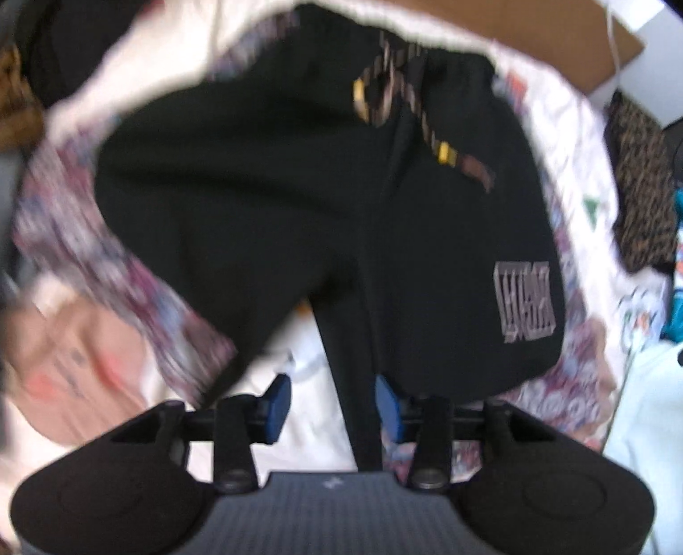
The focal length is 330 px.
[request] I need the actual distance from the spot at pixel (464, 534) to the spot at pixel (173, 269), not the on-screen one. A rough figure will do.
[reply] Best guess: 12 inches.
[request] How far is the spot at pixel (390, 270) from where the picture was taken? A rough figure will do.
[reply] Looks like 12 inches.
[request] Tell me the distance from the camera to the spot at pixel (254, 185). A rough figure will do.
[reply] 12 inches.
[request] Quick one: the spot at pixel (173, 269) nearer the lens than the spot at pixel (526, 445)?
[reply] No
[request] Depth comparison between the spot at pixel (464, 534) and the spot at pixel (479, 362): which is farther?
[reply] My answer is the spot at pixel (479, 362).
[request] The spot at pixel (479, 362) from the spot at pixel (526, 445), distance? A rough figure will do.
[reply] Around 11 inches.
